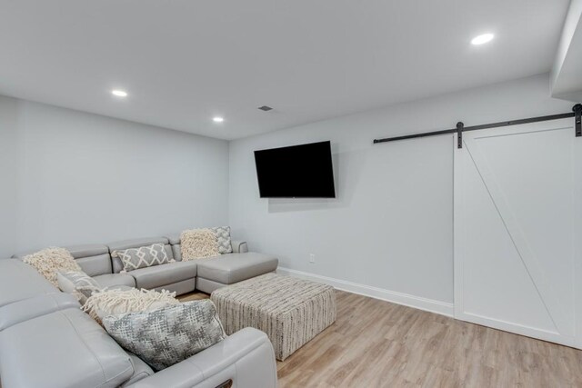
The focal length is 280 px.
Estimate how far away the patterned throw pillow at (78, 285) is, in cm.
183.2
